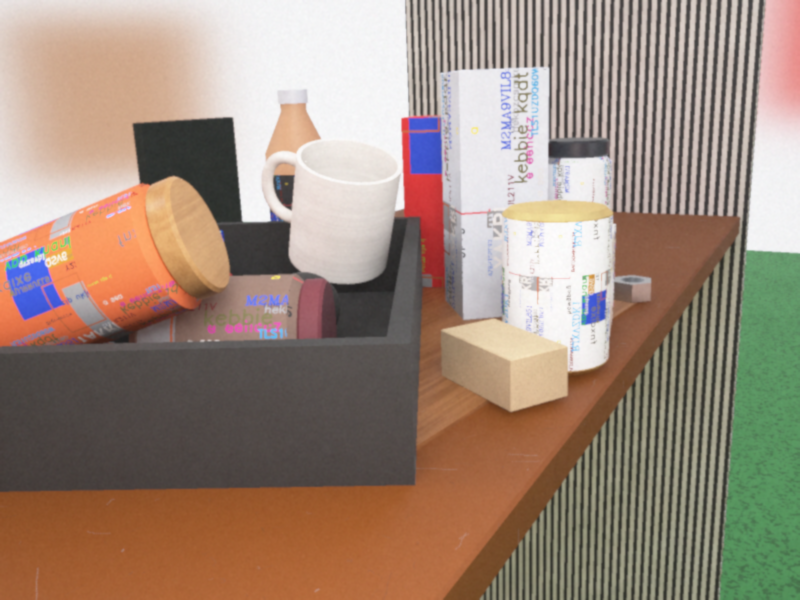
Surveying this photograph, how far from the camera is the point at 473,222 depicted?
63.9 cm

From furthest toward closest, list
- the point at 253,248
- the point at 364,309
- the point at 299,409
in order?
the point at 253,248
the point at 364,309
the point at 299,409

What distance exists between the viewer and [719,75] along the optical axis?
1.102 m

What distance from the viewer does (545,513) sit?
1415 millimetres

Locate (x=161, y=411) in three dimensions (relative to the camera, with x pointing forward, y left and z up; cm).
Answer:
(38.5, 11.9, -5.5)

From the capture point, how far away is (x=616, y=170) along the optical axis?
120.4cm

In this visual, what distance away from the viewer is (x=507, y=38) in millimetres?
1237

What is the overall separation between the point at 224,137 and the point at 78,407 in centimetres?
365.9

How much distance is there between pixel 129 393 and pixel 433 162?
0.433 m

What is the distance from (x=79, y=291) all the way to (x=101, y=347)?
3.7 centimetres

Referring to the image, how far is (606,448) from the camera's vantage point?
4.347 ft

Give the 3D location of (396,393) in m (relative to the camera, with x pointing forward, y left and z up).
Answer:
(0.378, 0.002, -0.046)

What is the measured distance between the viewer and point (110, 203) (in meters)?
0.409

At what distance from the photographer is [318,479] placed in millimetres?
391

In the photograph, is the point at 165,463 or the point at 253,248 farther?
the point at 253,248

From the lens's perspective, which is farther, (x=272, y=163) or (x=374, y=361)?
(x=272, y=163)

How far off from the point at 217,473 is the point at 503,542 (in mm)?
146
